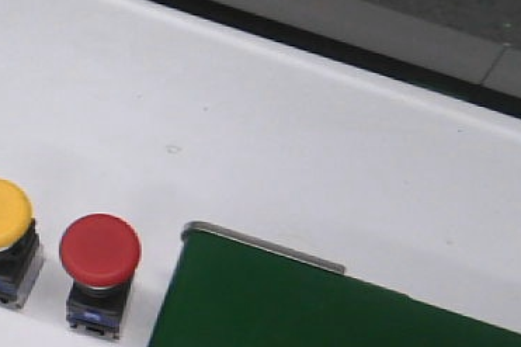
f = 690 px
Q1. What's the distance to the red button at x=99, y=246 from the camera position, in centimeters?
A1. 32.4

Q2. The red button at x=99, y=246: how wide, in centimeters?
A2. 3.7

